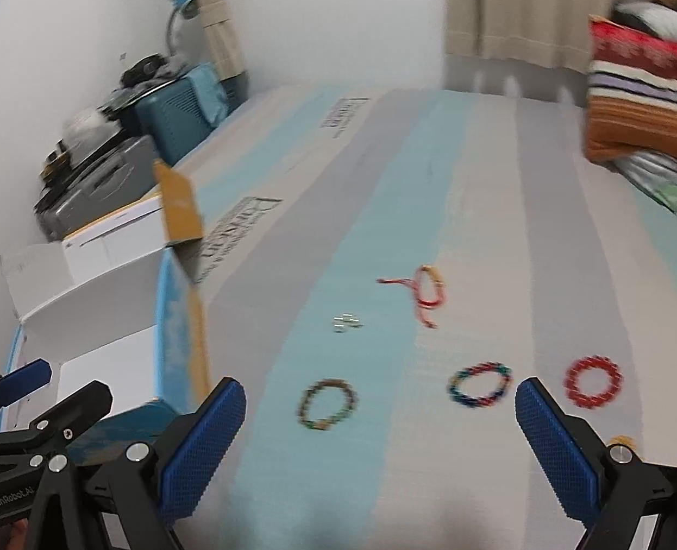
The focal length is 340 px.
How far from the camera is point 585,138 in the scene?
0.702 m

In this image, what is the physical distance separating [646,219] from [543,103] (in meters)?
0.583

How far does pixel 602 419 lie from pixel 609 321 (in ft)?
0.498

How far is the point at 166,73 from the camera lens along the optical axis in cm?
93.7

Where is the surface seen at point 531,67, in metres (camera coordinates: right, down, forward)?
(0.626, -0.728, 0.841)

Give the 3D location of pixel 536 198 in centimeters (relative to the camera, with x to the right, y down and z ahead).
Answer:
(38.4, -15.7, 56.5)

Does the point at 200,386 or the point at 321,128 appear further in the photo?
the point at 321,128

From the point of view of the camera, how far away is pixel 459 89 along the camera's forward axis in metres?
1.007

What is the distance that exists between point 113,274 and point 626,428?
67.4 cm

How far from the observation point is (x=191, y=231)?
538 mm

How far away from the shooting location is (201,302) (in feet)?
1.592

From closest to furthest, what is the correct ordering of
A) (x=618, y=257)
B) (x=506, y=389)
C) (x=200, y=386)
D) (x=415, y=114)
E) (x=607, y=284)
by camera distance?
1. (x=506, y=389)
2. (x=200, y=386)
3. (x=607, y=284)
4. (x=618, y=257)
5. (x=415, y=114)

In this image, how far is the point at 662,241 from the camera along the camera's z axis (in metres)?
0.428

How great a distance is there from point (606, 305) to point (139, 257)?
0.650 metres

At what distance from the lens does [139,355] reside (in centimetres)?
43.0

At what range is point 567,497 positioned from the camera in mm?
57

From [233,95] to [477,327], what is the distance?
1.351 m

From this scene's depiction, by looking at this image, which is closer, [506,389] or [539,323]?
[506,389]

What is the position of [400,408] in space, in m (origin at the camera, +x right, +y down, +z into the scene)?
(0.062, 0.139, 0.325)

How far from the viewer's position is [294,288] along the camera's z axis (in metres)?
0.478

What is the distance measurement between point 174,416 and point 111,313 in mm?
266

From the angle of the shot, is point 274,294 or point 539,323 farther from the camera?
point 274,294

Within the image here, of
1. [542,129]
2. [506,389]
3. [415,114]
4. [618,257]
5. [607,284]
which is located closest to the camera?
[506,389]
